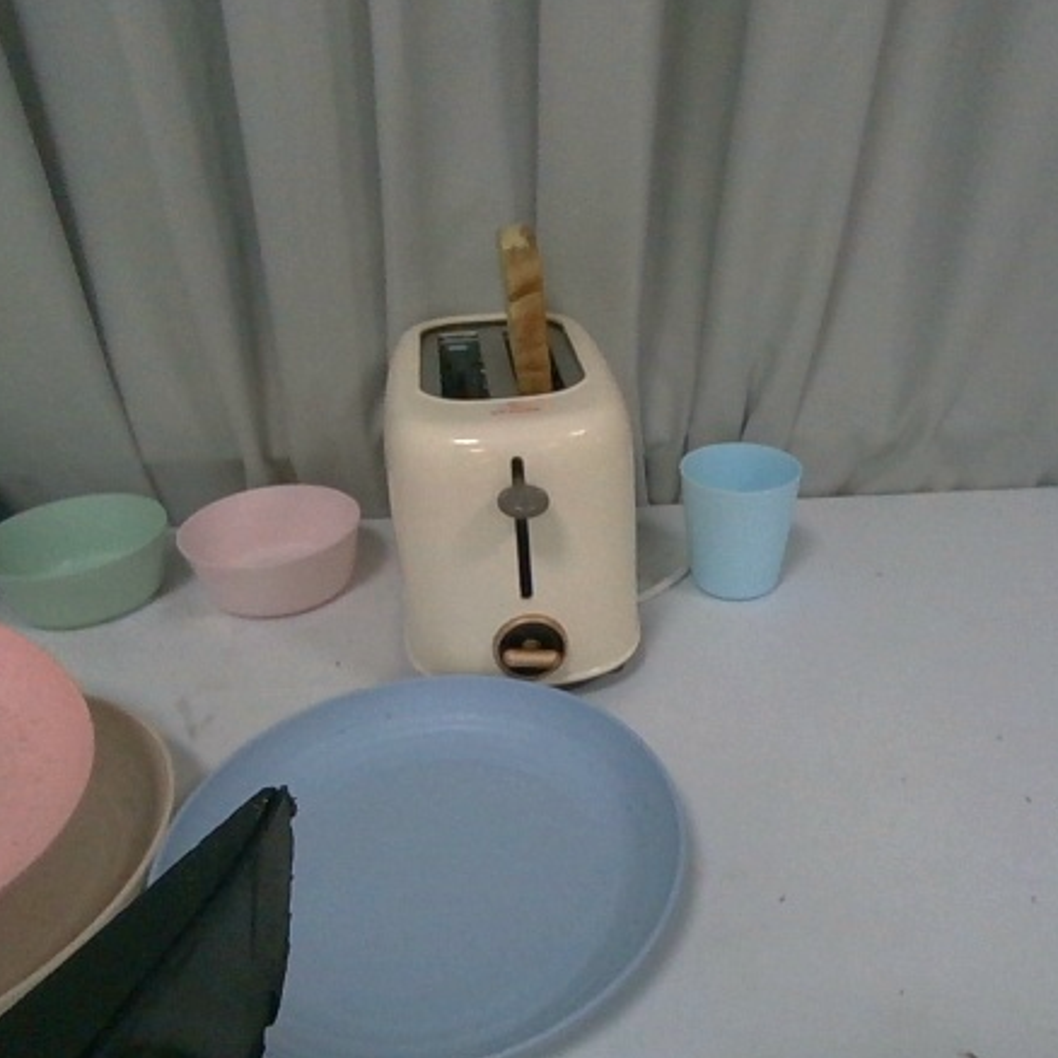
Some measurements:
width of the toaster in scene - 13 cm.
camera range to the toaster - 48 cm.
